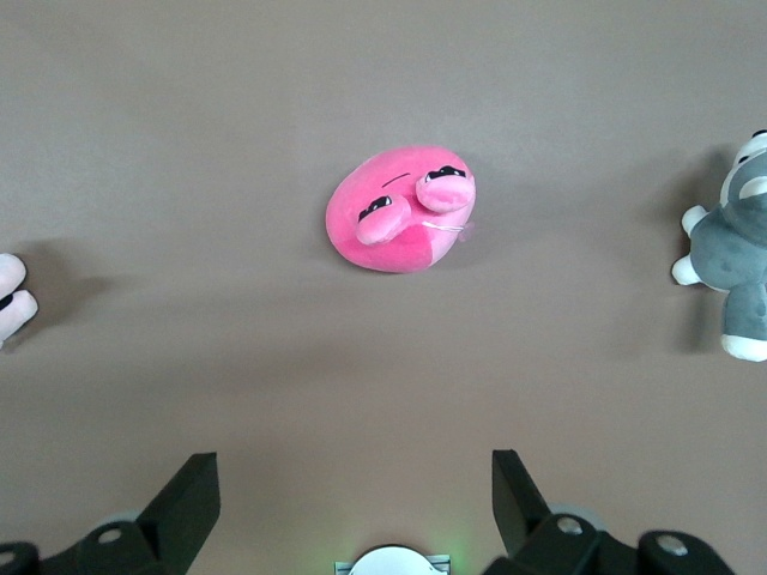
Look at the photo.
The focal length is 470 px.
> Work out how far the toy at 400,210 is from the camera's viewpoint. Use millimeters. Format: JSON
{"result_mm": 461}
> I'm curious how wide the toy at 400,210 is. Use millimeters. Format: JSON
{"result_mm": 173}
